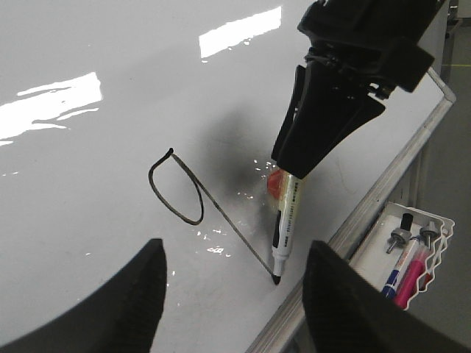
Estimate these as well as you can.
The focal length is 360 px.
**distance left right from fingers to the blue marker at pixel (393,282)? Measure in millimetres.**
For the blue marker at pixel (393,282): 209 mm right.

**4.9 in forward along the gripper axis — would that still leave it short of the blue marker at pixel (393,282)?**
yes

